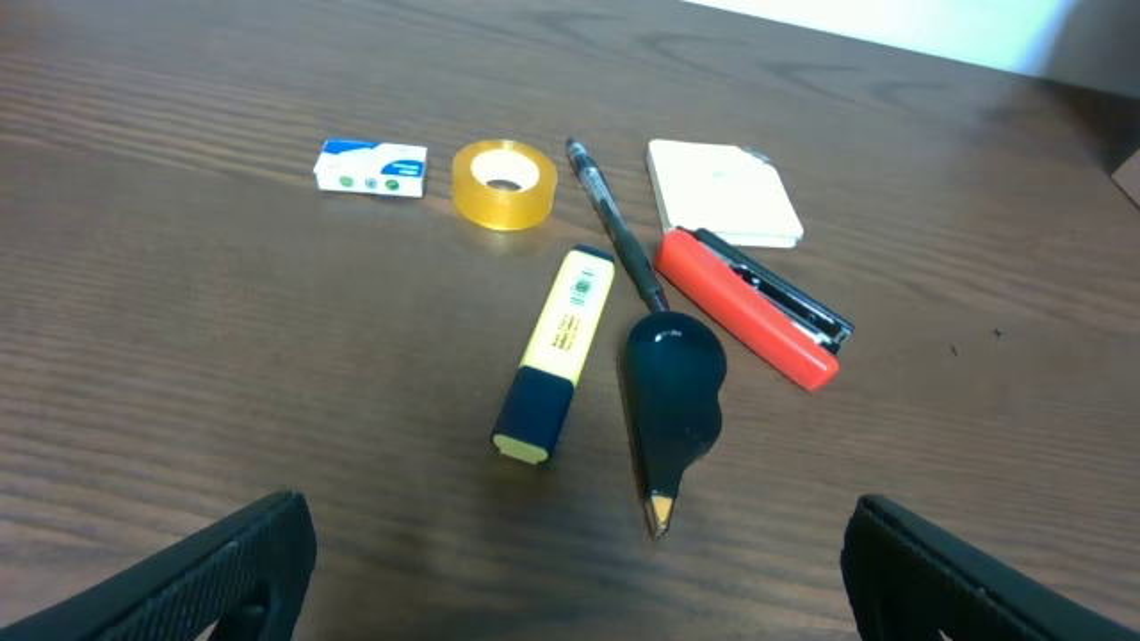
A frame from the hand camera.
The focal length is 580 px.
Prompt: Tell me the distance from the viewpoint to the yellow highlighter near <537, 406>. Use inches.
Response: 8.8 in

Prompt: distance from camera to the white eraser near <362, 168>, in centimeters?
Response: 29.3 cm

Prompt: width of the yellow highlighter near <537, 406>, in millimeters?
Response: 24 mm

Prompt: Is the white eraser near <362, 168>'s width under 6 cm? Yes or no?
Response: yes

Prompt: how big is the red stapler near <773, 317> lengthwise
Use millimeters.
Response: 98 mm

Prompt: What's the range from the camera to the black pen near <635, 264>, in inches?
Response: 11.5 in

